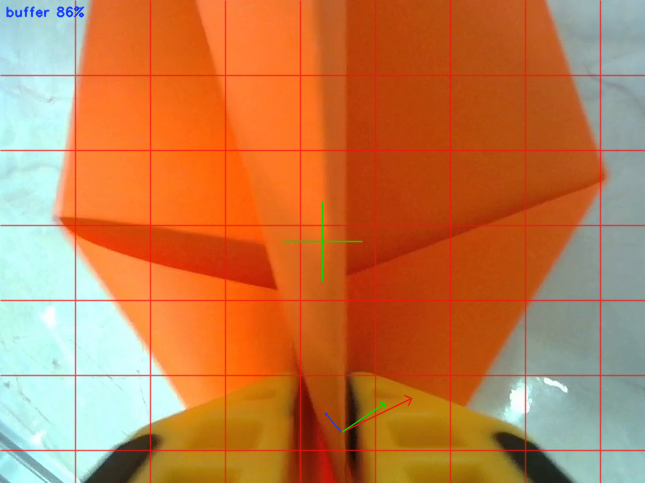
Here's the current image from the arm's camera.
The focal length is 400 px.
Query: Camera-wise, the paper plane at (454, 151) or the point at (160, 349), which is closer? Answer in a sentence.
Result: The paper plane at (454, 151) is closest.
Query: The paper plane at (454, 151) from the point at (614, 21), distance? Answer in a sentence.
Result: My estimate is 3.1 cm.
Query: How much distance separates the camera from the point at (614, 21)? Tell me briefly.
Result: 6.3 cm from the camera.
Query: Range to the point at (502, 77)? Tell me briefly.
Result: About 7.0 cm from the camera.
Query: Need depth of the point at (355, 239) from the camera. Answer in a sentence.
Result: The depth is 8.5 cm.
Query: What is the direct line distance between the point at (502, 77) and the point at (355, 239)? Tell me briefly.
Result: Around 4.1 cm, point to point.
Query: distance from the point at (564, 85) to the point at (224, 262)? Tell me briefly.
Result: roughly 7.5 cm
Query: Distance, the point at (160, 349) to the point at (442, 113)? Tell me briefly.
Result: Straight line: 8.3 cm.
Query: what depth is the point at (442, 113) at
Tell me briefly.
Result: 7.5 cm, roughly.
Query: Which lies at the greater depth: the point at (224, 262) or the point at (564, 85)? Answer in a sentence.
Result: The more distant is the point at (224, 262).
